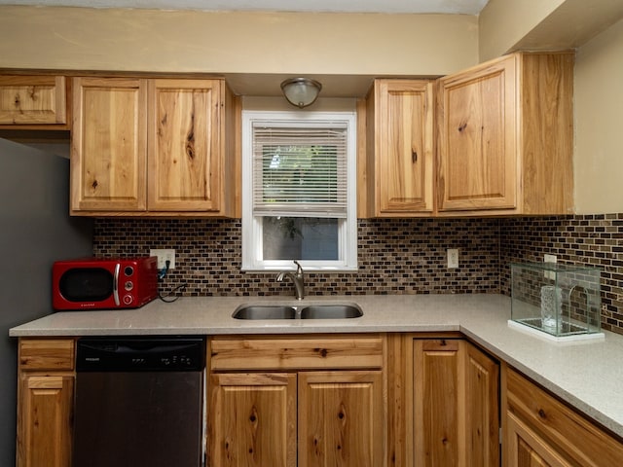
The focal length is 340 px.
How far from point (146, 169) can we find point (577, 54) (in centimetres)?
215

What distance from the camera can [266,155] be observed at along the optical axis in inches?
85.4

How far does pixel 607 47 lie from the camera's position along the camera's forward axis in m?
1.39

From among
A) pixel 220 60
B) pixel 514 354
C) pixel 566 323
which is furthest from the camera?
pixel 220 60

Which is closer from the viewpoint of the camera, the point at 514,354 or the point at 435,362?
the point at 514,354

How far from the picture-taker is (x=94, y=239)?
2092mm

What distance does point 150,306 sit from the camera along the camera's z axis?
1863 mm

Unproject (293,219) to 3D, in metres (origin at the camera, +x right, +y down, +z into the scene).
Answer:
(-0.12, -0.09, 2.23)

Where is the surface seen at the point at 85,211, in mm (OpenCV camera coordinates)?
(-1193, -115, 1783)

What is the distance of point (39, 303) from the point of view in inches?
64.7

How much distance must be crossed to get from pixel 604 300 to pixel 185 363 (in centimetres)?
179

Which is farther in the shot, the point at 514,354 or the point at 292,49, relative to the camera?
the point at 292,49

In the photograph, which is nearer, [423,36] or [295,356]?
[295,356]

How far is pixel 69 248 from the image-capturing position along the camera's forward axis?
1.88 metres

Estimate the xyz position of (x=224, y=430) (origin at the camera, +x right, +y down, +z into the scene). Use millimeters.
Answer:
(-385, 870, 1493)

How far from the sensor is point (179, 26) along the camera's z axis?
176cm

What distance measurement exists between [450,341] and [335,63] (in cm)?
150

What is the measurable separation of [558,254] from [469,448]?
3.27ft

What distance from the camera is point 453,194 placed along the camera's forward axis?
177cm

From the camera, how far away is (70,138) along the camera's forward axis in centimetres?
183

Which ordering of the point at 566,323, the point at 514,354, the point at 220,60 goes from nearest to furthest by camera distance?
the point at 514,354, the point at 566,323, the point at 220,60

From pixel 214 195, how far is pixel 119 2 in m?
1.07

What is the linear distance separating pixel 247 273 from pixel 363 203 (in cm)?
85
